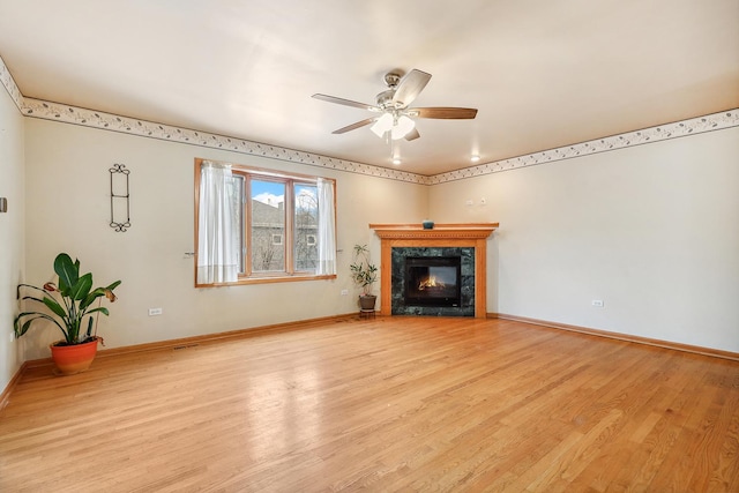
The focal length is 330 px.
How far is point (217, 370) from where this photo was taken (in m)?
3.22

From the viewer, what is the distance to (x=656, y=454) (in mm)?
1917

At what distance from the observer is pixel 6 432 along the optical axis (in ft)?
7.01

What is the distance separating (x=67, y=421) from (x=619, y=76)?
16.4 ft

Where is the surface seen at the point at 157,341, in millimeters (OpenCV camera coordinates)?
(-2503, 1118, 3887)

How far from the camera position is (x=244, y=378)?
3.03m

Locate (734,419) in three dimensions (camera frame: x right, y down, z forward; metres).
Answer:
(2.54, 1.20, 2.29)

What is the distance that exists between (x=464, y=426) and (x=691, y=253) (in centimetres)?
365

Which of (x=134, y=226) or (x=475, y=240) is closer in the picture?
(x=134, y=226)

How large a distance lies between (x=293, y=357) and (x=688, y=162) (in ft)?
16.5

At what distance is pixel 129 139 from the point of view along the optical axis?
148 inches

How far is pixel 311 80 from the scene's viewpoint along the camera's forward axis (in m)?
2.86

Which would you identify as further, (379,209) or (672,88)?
(379,209)

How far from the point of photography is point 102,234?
3592mm

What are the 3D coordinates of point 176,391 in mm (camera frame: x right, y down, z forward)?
(-1613, 1213, 2744)

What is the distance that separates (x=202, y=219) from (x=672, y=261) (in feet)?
18.9

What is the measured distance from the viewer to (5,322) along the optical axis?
266cm

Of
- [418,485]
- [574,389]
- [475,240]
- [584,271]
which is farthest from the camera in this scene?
[475,240]

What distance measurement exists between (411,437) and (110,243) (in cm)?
371

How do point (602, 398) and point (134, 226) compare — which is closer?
point (602, 398)

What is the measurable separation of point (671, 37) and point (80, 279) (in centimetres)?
519

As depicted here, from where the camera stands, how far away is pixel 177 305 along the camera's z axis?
4035 millimetres

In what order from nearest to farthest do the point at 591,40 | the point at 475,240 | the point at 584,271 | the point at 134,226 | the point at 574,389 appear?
1. the point at 591,40
2. the point at 574,389
3. the point at 134,226
4. the point at 584,271
5. the point at 475,240
